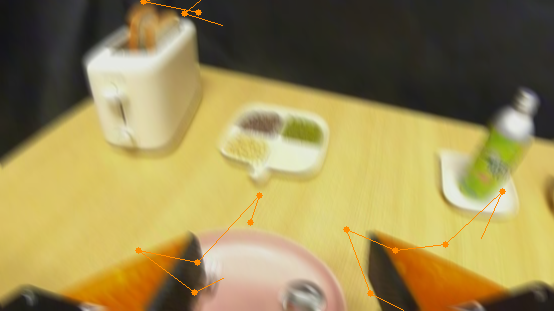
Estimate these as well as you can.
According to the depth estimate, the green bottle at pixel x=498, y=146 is 36.9 cm from the camera.
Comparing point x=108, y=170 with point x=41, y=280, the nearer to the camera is point x=41, y=280.
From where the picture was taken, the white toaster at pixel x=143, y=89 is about 41.3 cm away.
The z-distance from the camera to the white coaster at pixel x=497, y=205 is 42.3 cm.
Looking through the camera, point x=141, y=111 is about 43.8 cm away.
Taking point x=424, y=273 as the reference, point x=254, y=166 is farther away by 37.0 cm.
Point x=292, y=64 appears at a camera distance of 79.5 cm.
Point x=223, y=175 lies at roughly 48.8 cm from the camera.
